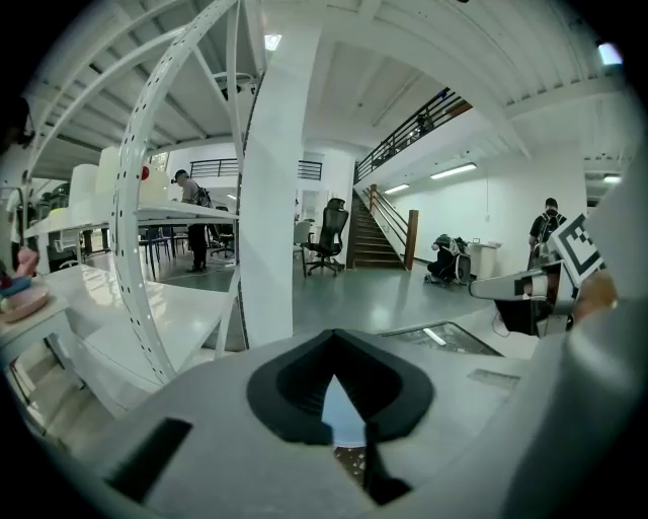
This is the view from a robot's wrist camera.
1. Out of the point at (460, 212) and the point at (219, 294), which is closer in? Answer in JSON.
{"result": "point at (219, 294)"}
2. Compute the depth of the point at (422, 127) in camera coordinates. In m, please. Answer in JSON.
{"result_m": 2.58}
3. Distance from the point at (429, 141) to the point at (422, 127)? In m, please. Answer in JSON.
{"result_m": 0.90}
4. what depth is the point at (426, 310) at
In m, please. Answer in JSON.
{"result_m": 1.35}
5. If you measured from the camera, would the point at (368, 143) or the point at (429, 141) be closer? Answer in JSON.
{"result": "point at (429, 141)"}
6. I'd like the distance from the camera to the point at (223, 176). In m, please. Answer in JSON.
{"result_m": 5.29}
